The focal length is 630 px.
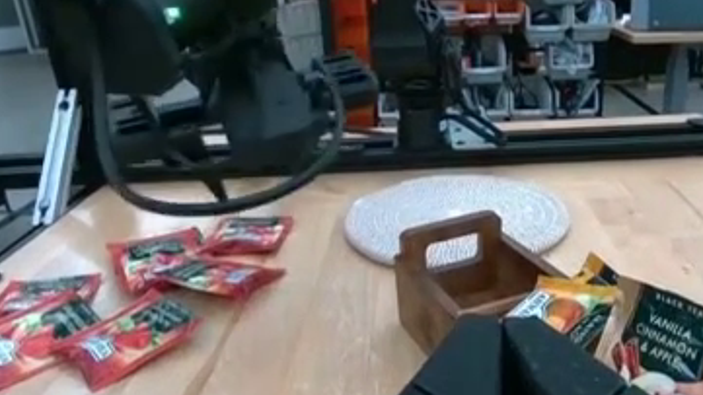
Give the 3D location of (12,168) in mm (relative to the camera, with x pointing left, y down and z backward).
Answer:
(369, -31, -754)

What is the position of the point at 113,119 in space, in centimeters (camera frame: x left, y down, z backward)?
(14.4, -4.8, -41.5)

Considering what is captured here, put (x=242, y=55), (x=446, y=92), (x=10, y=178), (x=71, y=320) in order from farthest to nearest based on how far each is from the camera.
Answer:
(x=10, y=178) → (x=446, y=92) → (x=71, y=320) → (x=242, y=55)

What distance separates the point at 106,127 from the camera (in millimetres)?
350

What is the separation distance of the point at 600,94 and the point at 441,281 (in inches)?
81.69

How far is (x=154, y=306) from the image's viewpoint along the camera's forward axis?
1.476 feet

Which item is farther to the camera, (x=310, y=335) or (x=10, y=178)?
(x=10, y=178)

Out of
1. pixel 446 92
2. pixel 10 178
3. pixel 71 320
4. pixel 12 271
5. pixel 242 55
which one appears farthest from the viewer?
pixel 10 178

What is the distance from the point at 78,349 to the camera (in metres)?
0.404

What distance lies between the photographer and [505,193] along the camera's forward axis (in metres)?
0.611

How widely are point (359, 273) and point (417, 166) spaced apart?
25.2 cm

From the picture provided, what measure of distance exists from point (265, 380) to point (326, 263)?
0.493ft

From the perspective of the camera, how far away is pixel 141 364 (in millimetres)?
400

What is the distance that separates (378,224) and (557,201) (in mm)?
171

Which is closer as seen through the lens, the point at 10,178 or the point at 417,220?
the point at 417,220

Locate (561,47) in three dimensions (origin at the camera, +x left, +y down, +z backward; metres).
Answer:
(-0.750, -0.534, -2.194)

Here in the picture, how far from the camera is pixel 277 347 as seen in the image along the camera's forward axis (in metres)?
0.407

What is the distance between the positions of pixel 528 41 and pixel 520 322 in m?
2.283

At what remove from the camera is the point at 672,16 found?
204.2cm

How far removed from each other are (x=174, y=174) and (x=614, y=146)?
1.628ft

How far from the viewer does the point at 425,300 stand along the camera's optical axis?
1.204 ft

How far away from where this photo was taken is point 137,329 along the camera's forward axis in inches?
16.68

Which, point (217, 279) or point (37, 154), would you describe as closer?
point (217, 279)
